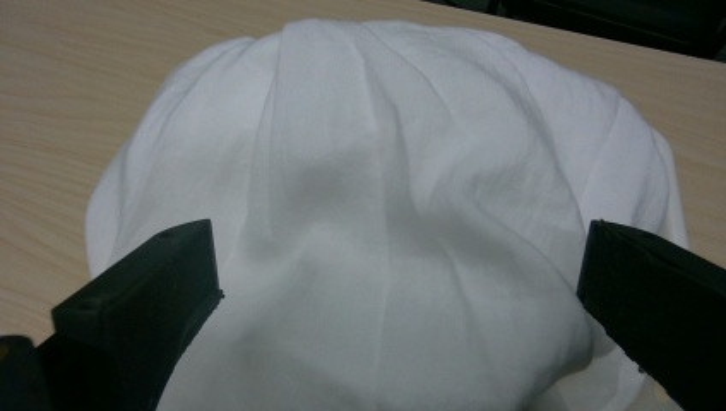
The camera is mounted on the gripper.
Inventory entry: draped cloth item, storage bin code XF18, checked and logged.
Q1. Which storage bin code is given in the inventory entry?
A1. The storage bin code is XF18.

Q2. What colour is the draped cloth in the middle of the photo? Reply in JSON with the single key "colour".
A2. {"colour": "white"}

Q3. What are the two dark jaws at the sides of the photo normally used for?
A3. They are normally used for gripping and holding objects.

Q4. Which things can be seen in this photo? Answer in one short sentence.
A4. A mound of white cloth, a light wood-grain surface and two dark gripper jaws are in view.

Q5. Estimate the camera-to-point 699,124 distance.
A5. Approx. 11.3 inches.

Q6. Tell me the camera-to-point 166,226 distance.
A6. Approx. 5.2 inches.

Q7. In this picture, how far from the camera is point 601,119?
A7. Approx. 5.3 inches.

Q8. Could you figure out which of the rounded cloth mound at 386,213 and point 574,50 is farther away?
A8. Point 574,50.

